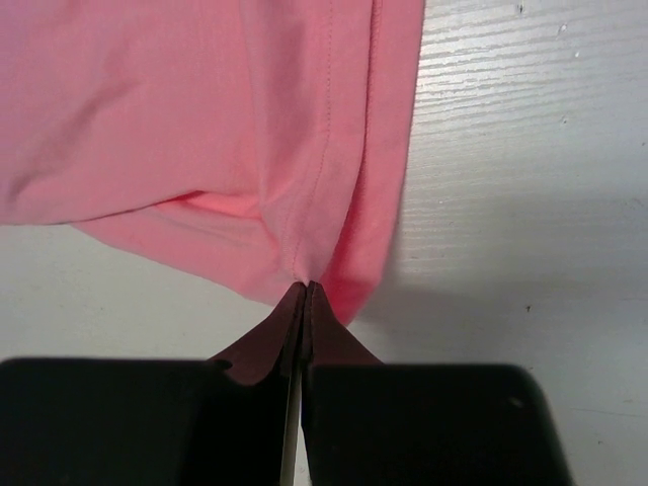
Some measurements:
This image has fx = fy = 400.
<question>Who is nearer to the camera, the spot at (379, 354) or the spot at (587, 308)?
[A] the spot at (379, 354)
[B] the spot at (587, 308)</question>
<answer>B</answer>
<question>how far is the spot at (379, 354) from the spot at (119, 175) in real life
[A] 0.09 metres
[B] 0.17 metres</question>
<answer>B</answer>
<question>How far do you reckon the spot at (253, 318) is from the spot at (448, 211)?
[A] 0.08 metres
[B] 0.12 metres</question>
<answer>B</answer>
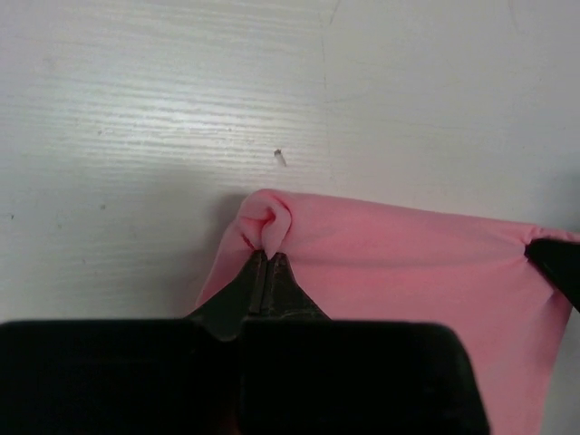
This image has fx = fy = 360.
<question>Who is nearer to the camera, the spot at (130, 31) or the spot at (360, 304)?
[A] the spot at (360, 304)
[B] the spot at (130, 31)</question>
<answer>B</answer>
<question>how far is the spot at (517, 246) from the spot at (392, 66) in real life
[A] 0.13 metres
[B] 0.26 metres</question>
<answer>A</answer>
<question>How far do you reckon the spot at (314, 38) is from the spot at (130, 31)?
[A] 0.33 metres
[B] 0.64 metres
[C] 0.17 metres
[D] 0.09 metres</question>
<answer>D</answer>
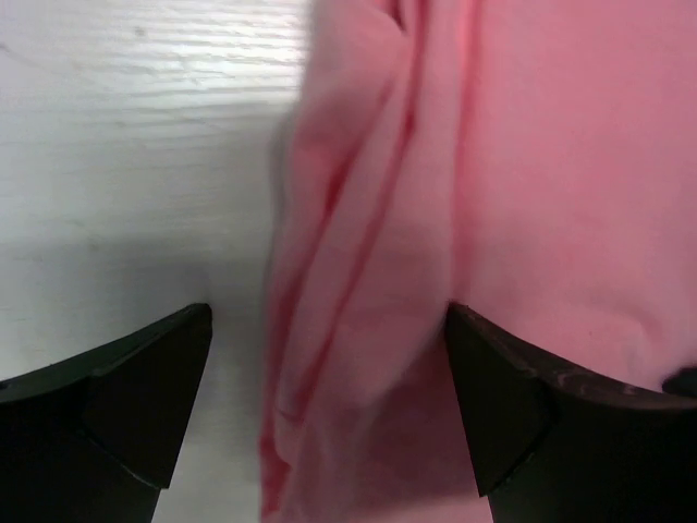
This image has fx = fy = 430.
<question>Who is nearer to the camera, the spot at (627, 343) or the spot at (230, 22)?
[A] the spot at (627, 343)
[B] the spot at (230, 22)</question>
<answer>B</answer>
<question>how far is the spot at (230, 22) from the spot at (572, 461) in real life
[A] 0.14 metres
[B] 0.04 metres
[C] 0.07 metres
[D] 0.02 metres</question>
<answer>A</answer>
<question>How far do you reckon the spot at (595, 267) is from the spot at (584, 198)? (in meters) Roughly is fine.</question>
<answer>0.03 metres</answer>
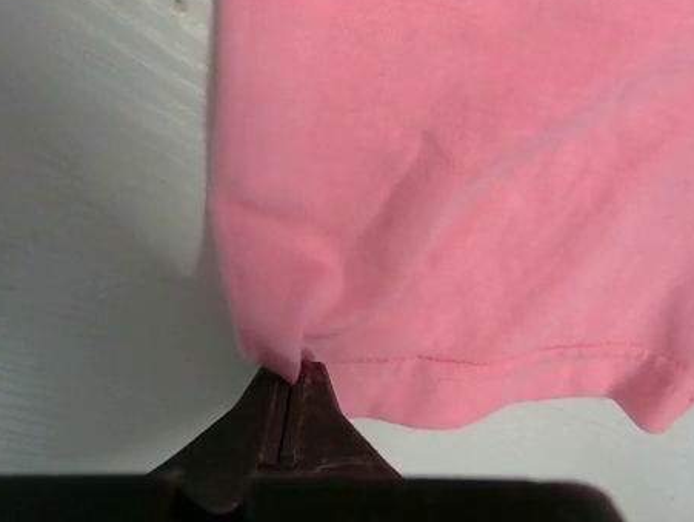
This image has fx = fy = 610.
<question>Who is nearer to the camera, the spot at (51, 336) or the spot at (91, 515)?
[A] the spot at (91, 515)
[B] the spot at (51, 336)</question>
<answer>A</answer>
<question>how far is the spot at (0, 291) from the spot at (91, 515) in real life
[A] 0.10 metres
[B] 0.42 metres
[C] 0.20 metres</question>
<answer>A</answer>
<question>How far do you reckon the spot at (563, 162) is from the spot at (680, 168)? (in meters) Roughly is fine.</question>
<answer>0.03 metres</answer>
